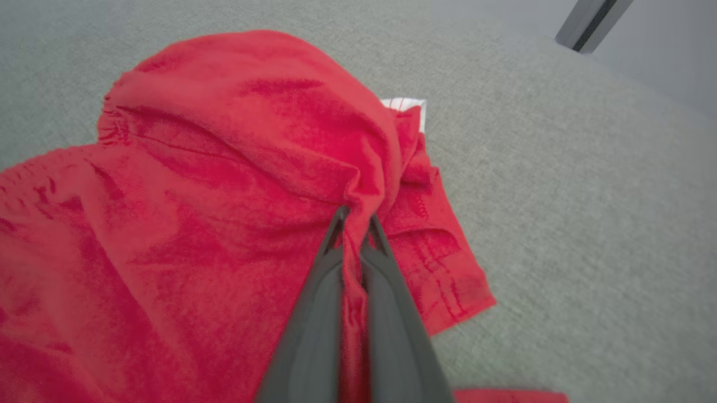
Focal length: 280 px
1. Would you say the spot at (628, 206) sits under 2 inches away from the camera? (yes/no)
no
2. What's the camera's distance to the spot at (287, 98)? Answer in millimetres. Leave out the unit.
106
